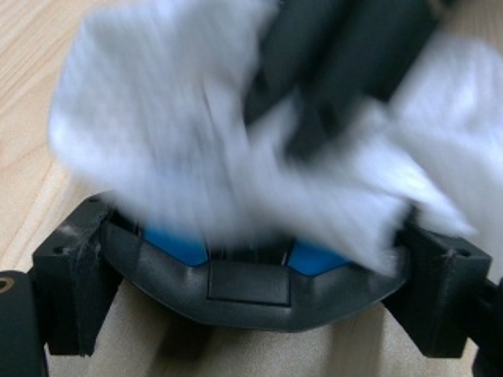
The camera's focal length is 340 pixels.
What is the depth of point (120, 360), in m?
0.095
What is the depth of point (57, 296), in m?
0.064
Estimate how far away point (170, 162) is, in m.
0.074
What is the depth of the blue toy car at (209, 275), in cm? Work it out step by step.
Real size ~ 5.4 cm
Edges: (104, 258), (376, 302)
Apparent size = sqrt((376 - 104)**2 + (302 - 258)**2) = 276 px
Distance from the camera = focal length * real size / apparent size = 340 * 5.4 / 276 = 6.7 cm
